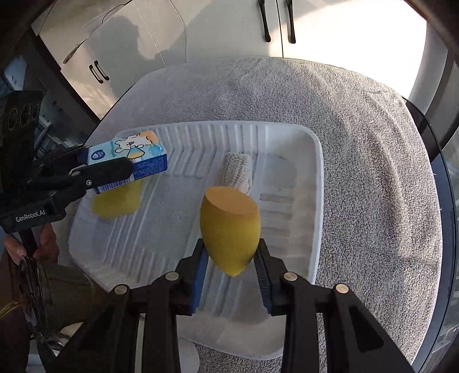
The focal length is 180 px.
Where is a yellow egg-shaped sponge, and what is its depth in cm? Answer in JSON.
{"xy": [229, 229], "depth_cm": 9.5}
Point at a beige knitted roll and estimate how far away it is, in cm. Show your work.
Position in the image: (237, 172)
Edge pixels: (222, 172), (251, 174)
Size in the image = sqrt((251 - 222)**2 + (174 - 172)**2) = 29 px
True size ~ 2.8 cm
Distance from the camera = focal length * true size / size in the image = 180 * 2.8 / 29 = 17.4 cm
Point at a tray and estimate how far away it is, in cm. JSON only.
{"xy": [318, 172], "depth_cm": 12.4}
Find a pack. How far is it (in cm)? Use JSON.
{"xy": [130, 155], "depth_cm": 12.9}
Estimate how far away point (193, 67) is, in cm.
32.5
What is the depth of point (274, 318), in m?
0.114
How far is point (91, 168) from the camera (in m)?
0.097
